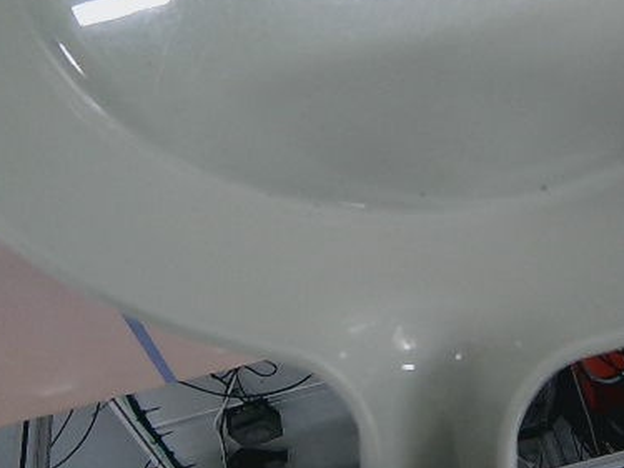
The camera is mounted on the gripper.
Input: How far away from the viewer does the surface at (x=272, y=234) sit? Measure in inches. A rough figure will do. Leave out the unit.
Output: 7
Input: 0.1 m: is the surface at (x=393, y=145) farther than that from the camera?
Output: yes
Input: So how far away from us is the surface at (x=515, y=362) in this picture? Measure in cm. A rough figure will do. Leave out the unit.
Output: 15
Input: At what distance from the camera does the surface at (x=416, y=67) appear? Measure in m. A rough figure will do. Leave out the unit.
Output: 0.19
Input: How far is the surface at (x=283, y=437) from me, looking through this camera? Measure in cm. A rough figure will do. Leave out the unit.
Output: 214
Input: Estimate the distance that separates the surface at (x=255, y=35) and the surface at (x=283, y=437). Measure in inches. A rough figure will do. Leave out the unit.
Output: 80
